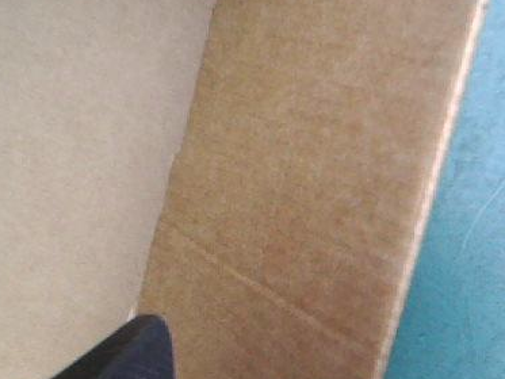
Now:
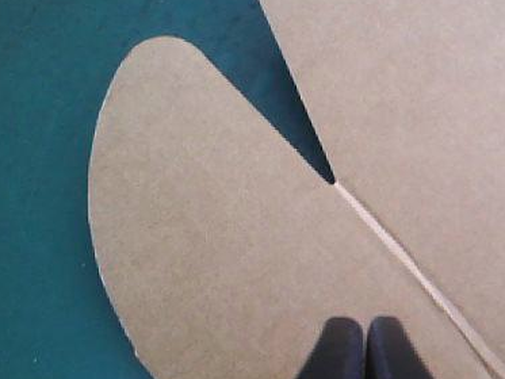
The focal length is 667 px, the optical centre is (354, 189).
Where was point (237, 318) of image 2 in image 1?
out of view
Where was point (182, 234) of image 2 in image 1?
out of view
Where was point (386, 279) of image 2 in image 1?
out of view
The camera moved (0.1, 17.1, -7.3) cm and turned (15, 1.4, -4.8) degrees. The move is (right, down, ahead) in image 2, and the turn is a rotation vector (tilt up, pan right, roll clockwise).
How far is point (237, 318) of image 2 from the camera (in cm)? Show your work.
Match in image 1: out of view, so can't triangulate
Depth ≈ 26.3 cm
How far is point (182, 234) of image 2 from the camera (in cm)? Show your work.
Match in image 1: out of view, so can't triangulate
Depth ≈ 27.4 cm
